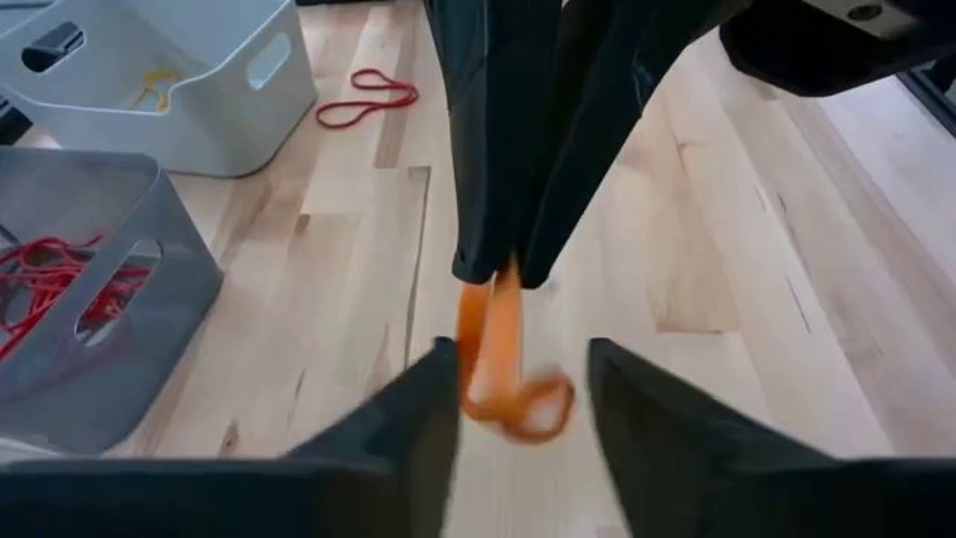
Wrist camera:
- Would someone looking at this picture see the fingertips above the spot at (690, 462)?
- yes
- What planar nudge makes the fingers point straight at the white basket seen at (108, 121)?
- 26.8 cm to the left and 4.1 cm up
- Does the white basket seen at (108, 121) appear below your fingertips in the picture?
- no
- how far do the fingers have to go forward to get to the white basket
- 24.8 cm
